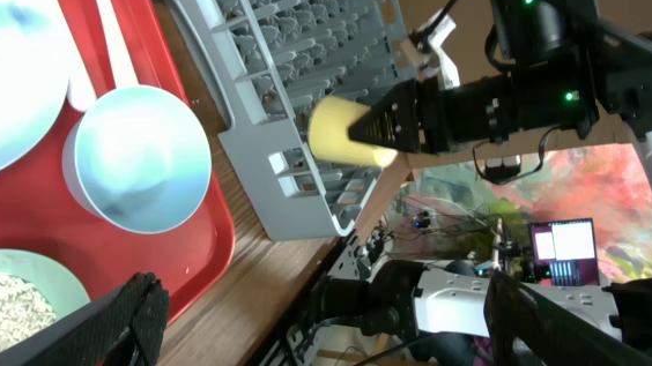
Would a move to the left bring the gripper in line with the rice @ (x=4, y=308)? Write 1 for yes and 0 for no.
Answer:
1
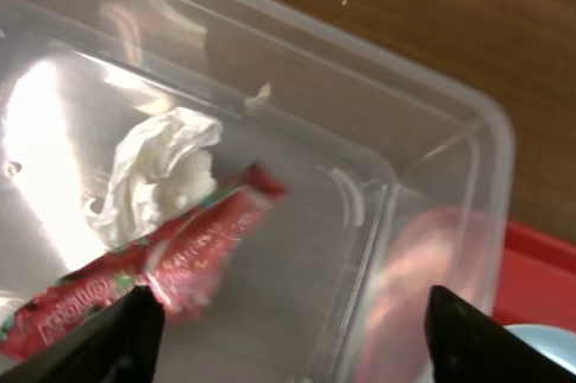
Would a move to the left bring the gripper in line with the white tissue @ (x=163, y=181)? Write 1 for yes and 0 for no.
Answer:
1
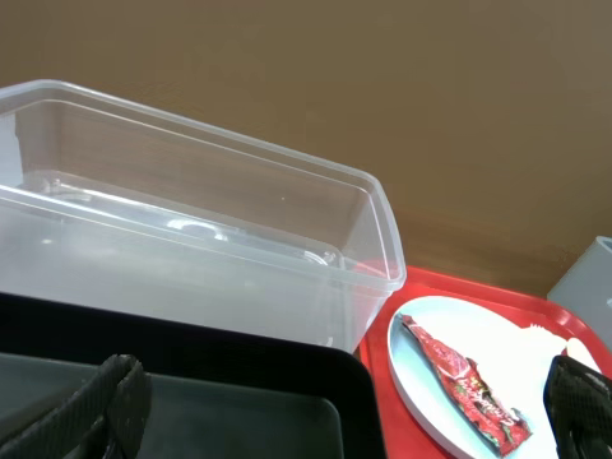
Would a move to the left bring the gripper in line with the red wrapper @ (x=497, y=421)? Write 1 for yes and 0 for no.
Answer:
0
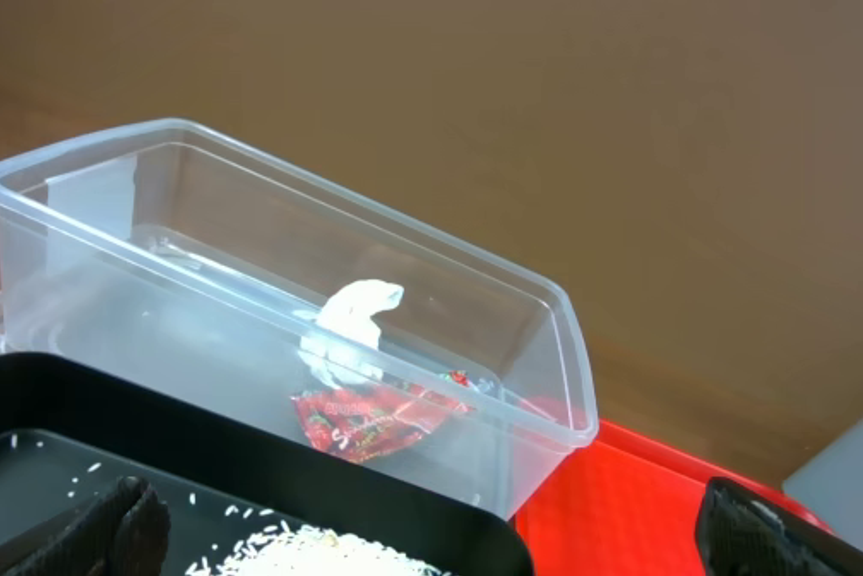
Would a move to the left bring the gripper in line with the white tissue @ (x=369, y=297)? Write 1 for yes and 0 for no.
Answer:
1
